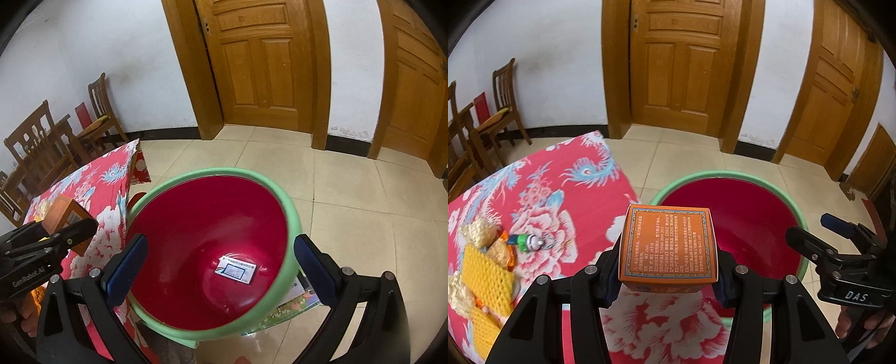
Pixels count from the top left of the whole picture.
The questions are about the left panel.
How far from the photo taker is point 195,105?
1.22 m

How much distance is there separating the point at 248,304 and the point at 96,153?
196.9 cm

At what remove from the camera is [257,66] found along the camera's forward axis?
1034 mm

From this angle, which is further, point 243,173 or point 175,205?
point 175,205

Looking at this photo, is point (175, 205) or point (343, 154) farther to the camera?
point (343, 154)

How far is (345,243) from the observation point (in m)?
0.61

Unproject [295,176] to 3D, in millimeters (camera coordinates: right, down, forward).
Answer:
(423, -53, 946)

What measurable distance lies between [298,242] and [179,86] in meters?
1.36

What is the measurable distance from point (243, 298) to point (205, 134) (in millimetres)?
1281

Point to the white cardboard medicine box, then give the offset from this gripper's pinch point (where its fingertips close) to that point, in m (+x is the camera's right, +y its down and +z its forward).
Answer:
[236, 270], offset (0.030, 0.162, 0.235)

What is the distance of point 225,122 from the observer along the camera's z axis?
154.2cm

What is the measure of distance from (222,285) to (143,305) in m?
0.24

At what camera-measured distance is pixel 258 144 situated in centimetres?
123.6

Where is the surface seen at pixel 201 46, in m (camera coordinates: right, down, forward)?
(-0.165, -1.086, 1.003)

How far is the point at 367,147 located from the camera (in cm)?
86.1

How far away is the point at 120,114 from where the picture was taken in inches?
62.30

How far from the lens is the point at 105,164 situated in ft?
1.14

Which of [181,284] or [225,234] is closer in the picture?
[181,284]
